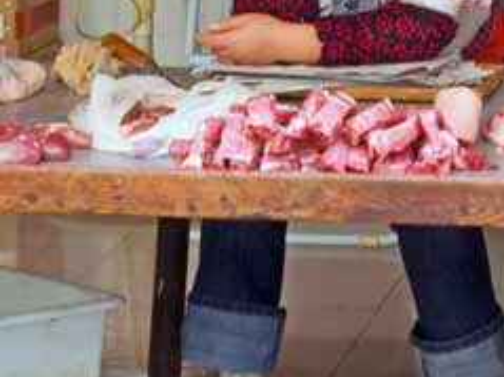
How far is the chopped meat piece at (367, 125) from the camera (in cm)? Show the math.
Opposite edges: (345, 136), (394, 105)
Actual size across the line of sight ≈ 8.7 cm
Size in the image = sqrt((394 - 345)^2 + (136 - 105)^2) = 58 px
Focal length ≈ 2250 px
Depth = focal length * actual size / size in the image = 2250 * 8.7 / 58 = 337.5 cm
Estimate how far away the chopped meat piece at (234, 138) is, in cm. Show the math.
Opposite edges: (236, 112), (236, 171)
Actual size across the line of sight ≈ 8.6 cm
Size in the image = 171 - 112 = 59 px
Depth = focal length * actual size / size in the image = 2250 * 8.6 / 59 = 328.0 cm
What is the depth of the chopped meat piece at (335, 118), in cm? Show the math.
Opposite edges: (348, 96), (318, 141)
Actual size across the line of sight ≈ 8.2 cm
Size in the image = sqrt((348 - 318)^2 + (141 - 96)^2) = 54 px
Depth = focal length * actual size / size in the image = 2250 * 8.2 / 54 = 341.7 cm
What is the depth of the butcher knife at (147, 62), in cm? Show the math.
Opposite edges: (100, 39), (189, 86)
Actual size across the line of sight ≈ 19.0 cm
Size in the image = sqrt((189 - 100)^2 + (86 - 39)^2) = 101 px
Depth = focal length * actual size / size in the image = 2250 * 19.0 / 101 = 423.3 cm
